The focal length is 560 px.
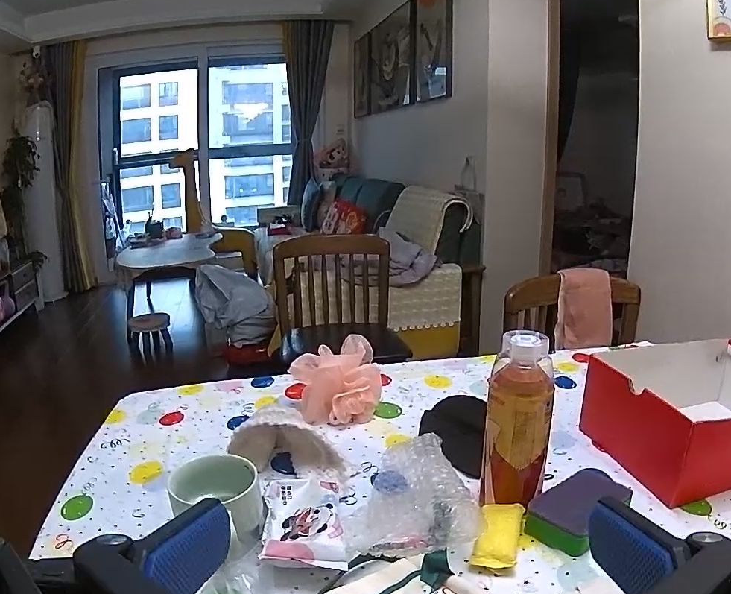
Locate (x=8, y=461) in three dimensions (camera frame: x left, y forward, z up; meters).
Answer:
(1.506, 1.905, -0.623)

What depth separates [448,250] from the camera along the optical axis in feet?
7.891

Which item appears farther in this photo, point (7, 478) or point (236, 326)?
point (236, 326)

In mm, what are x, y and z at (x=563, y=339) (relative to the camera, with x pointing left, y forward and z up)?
(-529, 1426, -106)

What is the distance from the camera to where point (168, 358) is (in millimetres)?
3002

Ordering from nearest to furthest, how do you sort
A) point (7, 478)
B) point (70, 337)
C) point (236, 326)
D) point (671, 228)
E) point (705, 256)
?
1. point (705, 256)
2. point (671, 228)
3. point (7, 478)
4. point (236, 326)
5. point (70, 337)

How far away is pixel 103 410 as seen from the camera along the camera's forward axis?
2.384 metres

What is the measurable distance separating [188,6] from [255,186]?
180.1cm

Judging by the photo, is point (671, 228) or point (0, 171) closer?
point (671, 228)

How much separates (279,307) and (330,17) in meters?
3.313

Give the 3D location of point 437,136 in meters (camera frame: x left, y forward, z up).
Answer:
(-0.371, 2.884, 0.862)

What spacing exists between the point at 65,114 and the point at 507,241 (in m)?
3.965

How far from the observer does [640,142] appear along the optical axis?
1381 mm

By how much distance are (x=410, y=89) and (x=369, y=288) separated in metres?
1.618

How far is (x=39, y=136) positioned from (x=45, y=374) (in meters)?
2.362

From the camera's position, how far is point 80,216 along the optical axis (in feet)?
14.810

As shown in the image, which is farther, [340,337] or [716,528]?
[340,337]

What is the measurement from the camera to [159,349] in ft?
10.305

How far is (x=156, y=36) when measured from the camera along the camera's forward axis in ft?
14.409

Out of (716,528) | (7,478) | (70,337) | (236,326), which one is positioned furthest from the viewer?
(70,337)

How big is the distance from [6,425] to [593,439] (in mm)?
2567

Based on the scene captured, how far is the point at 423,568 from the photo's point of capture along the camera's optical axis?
423 millimetres

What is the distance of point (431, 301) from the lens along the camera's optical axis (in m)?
2.284
